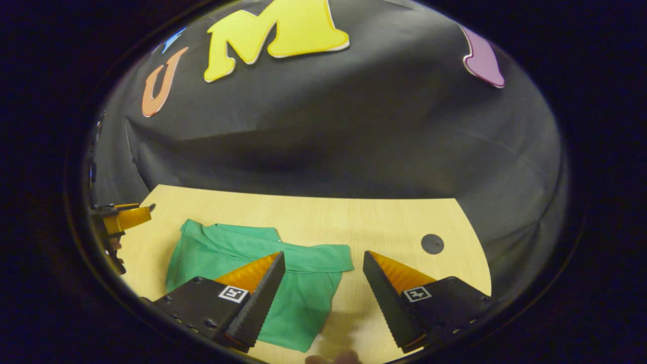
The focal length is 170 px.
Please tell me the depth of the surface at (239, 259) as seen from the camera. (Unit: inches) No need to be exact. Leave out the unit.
9
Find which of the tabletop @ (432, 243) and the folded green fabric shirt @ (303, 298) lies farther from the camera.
tabletop
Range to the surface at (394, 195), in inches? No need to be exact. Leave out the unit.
15
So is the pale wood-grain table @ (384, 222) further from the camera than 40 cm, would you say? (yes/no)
no
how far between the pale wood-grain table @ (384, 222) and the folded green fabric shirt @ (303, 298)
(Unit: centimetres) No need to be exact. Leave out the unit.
23
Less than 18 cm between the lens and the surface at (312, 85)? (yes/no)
no
